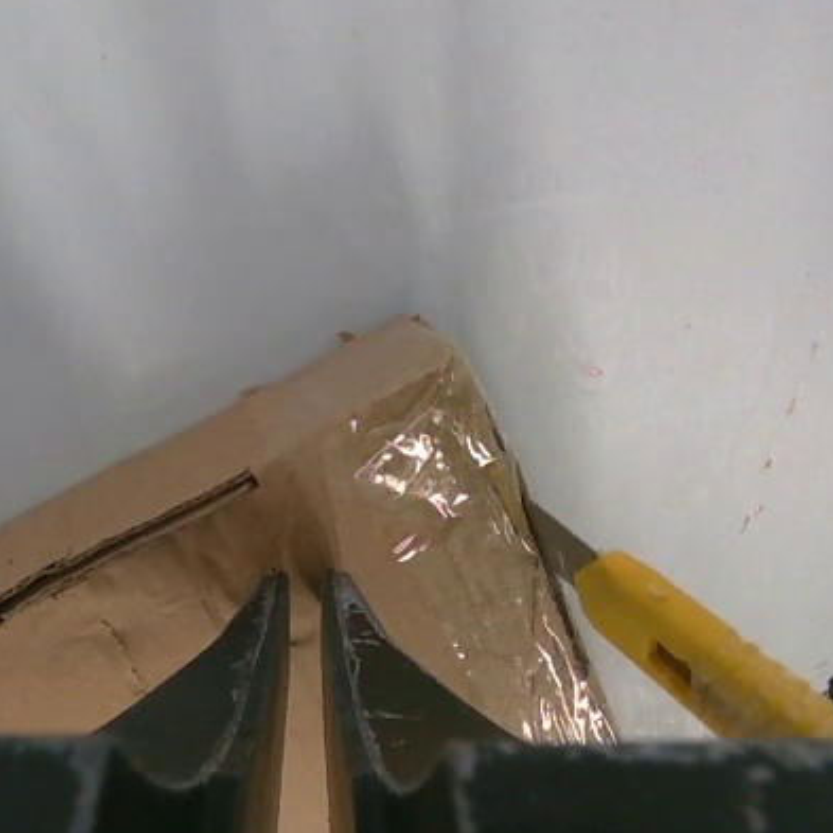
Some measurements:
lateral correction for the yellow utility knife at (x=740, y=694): right
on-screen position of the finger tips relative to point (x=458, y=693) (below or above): above
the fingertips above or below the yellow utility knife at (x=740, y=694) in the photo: above
